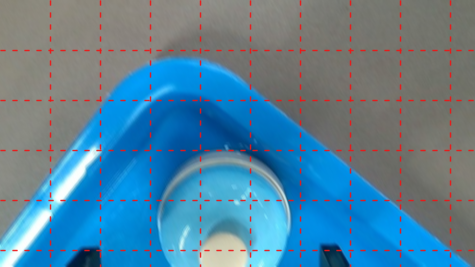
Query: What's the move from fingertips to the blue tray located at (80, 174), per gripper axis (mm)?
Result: Head 52 millimetres to the left, 38 millimetres up and 8 millimetres back.
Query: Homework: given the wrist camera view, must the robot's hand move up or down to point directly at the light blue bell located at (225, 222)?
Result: Up, in its own frame.
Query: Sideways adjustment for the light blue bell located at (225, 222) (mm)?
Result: Estimate: 7 millimetres to the right.
